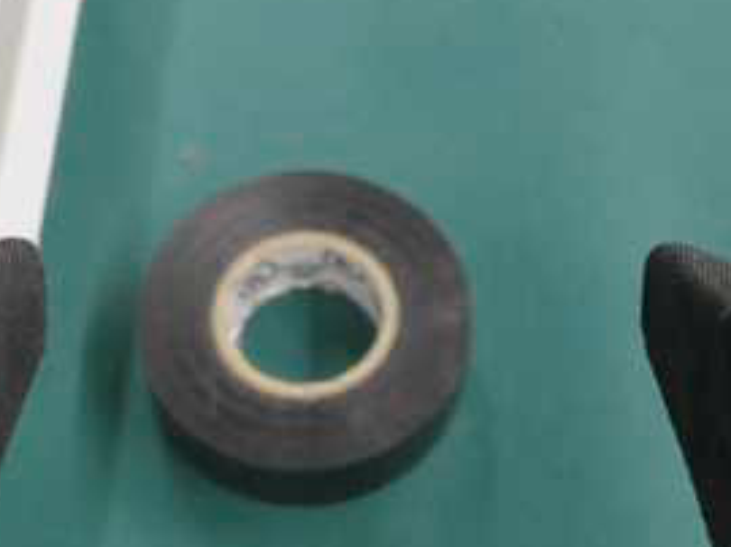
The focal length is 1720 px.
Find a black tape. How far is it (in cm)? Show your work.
Pixel: (337, 437)
Opposite edges: (305, 174), (305, 502)
Apparent span = 502 - 174 = 328 px
Actual span ~ 6.7 cm
Depth = focal length * actual span / apparent span = 1720 * 6.7 / 328 = 35.1 cm
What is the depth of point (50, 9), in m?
0.351
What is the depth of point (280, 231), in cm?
34.8
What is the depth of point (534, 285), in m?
0.362
